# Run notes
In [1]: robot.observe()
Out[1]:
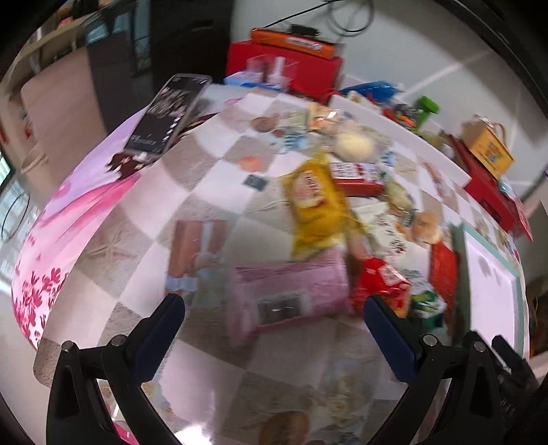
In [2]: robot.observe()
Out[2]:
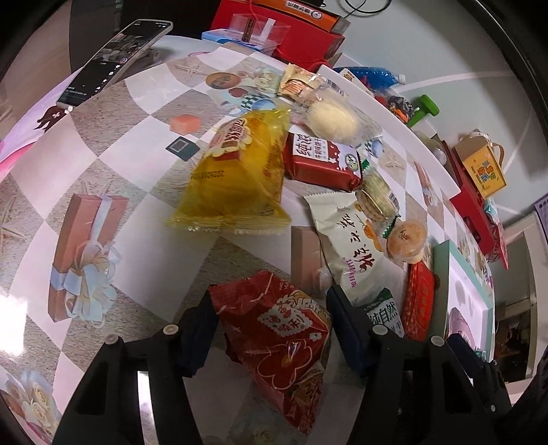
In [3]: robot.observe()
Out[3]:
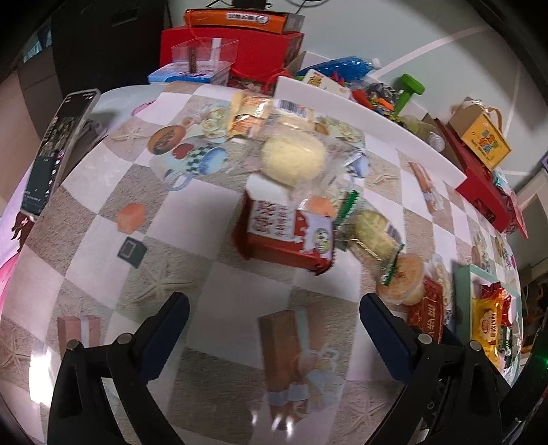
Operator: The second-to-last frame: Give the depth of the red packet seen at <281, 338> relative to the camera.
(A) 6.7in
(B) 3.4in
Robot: (B)
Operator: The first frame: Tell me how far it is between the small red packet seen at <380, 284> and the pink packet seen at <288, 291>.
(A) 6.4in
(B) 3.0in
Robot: (B)
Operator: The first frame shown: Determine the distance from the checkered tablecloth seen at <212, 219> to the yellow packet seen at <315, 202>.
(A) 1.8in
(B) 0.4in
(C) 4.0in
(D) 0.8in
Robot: (C)
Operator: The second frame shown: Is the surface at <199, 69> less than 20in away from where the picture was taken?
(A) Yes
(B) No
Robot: (A)
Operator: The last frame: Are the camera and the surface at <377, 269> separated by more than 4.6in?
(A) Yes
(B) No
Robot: (A)
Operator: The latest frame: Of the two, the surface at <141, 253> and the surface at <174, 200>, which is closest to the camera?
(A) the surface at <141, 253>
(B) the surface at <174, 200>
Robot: (A)
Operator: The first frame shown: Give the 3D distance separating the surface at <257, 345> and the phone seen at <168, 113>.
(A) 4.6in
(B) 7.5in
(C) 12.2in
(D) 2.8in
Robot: (C)
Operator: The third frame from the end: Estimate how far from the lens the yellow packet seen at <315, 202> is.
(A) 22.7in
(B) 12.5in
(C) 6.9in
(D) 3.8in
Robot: (C)
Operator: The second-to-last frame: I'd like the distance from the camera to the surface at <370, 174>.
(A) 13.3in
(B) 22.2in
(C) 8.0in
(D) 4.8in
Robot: (C)
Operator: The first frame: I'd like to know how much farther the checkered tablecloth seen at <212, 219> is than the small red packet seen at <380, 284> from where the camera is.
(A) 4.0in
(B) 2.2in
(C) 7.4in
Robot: (B)
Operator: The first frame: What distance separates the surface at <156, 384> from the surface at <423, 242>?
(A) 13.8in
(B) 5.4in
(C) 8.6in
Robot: (A)
